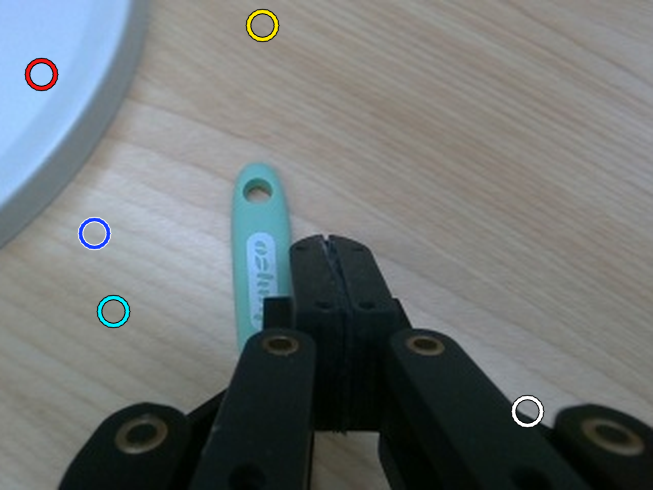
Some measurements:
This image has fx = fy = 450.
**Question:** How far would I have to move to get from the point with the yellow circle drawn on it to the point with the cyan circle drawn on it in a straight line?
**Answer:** approximately 99mm

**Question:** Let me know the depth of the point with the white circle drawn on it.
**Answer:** approximately 110mm

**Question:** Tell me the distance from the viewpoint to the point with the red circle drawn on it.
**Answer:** approximately 118mm

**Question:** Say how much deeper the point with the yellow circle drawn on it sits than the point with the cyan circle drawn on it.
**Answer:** approximately 31mm

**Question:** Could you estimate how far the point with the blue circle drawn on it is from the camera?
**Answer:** approximately 115mm

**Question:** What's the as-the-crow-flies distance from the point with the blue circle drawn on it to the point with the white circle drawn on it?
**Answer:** approximately 119mm

